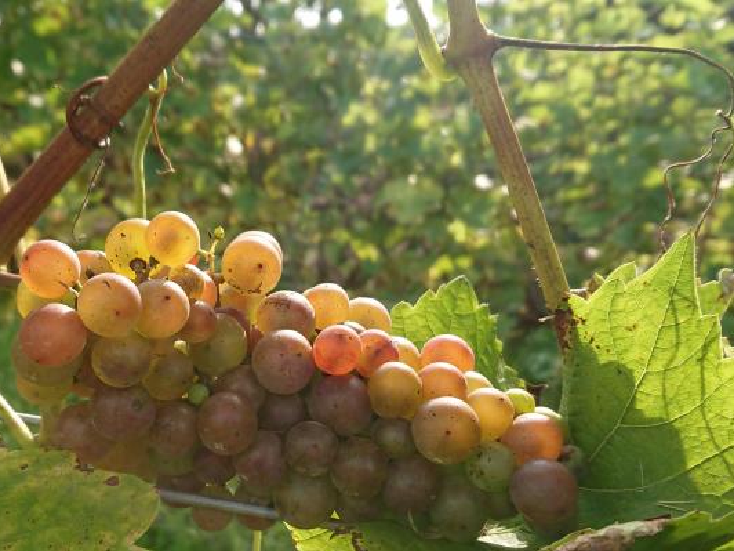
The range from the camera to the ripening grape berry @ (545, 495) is 34.1 centimetres.
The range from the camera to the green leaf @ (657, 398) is 35.5 centimetres.
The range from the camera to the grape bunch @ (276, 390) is 35.4 centimetres.
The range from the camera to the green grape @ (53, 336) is 34.4 centimetres.
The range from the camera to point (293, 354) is 35.0 centimetres.
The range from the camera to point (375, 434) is 35.8 centimetres.
